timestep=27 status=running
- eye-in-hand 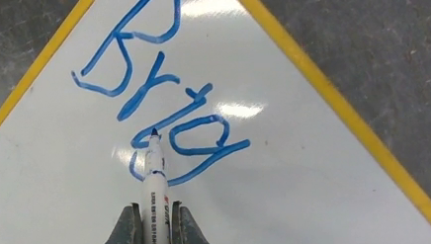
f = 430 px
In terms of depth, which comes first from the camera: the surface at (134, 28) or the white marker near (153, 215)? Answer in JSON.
{"estimate": "white marker near (153, 215)"}
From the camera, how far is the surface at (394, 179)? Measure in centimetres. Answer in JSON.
{"estimate_cm": 18.1}
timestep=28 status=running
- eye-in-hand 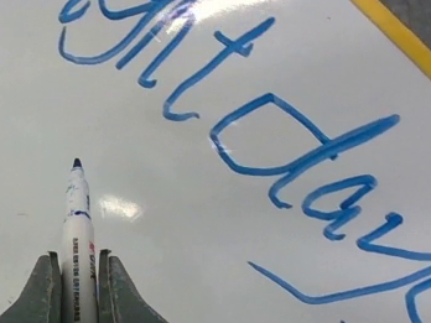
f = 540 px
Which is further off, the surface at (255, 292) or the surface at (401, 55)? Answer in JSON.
{"estimate": "surface at (255, 292)"}
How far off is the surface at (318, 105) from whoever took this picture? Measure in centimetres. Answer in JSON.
{"estimate_cm": 22.0}
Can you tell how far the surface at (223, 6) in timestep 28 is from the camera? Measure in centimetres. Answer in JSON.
{"estimate_cm": 22.0}
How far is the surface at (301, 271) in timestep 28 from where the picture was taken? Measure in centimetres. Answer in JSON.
{"estimate_cm": 23.7}
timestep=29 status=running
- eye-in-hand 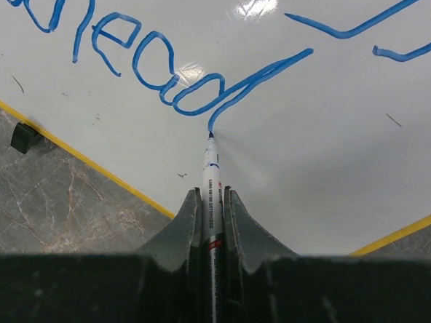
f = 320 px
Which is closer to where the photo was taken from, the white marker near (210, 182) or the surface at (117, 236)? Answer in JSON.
{"estimate": "white marker near (210, 182)"}
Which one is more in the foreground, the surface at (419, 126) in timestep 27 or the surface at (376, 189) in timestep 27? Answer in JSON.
{"estimate": "surface at (376, 189) in timestep 27"}
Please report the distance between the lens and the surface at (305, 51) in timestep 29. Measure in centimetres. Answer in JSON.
{"estimate_cm": 15.2}
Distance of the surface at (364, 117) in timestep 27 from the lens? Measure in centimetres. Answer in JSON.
{"estimate_cm": 42.3}
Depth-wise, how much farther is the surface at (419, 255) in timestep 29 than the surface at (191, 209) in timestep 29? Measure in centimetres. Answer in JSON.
{"estimate_cm": 21.3}
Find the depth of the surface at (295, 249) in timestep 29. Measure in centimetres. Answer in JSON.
{"estimate_cm": 24.2}
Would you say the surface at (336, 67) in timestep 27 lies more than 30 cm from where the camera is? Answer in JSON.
{"estimate": true}
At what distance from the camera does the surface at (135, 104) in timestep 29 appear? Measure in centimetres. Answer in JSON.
{"estimate_cm": 20.1}
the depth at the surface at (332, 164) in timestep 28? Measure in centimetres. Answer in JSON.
{"estimate_cm": 22.3}
